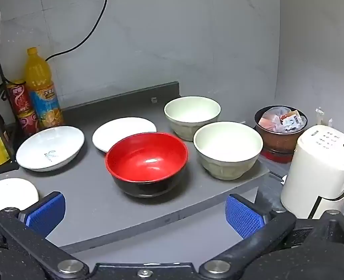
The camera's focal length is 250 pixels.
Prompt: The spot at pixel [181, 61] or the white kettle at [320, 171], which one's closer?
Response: Looks like the white kettle at [320, 171].

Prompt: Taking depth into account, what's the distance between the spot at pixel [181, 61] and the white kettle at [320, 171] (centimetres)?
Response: I'd say 58.2 centimeters.

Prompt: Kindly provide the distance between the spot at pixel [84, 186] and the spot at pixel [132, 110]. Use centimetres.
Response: It's about 35.9 centimeters.

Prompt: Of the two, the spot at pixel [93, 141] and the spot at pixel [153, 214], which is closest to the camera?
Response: The spot at pixel [153, 214] is nearer.

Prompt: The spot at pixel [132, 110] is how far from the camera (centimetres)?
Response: That's 80.7 centimeters.

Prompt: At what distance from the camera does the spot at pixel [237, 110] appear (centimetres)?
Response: The depth is 108.3 centimeters.

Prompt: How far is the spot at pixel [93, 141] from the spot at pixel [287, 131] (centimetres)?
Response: Approximately 67.8 centimeters.

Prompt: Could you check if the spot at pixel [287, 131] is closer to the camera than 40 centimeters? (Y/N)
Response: N

